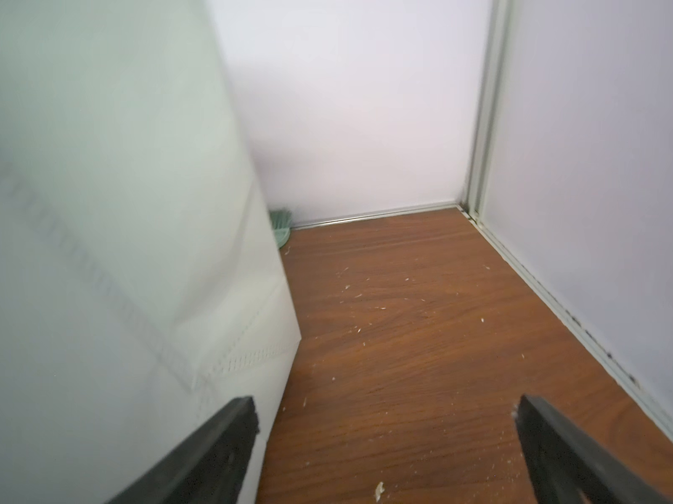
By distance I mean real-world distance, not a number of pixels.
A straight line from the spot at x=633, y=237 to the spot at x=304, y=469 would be 35.0 cm long.
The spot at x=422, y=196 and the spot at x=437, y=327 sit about 29.0 cm from each other.
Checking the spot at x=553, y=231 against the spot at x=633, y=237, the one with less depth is the spot at x=633, y=237.
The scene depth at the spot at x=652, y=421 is 19.1 cm.
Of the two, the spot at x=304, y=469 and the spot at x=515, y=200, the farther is the spot at x=515, y=200.
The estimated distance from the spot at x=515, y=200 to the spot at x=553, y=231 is 8.4 cm.
